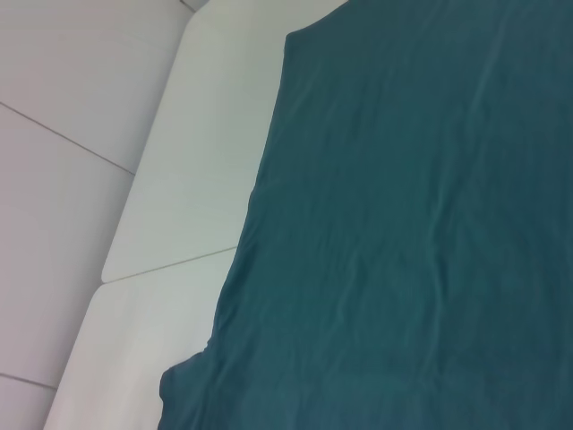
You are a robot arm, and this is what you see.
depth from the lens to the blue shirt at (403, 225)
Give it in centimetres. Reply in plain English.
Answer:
Its depth is about 43.7 centimetres.
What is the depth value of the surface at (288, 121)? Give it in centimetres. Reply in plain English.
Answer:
Close to 64.1 centimetres.
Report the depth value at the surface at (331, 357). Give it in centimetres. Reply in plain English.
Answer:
It's 43.3 centimetres away.
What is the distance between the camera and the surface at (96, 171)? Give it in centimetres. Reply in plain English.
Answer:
That's 91.5 centimetres.
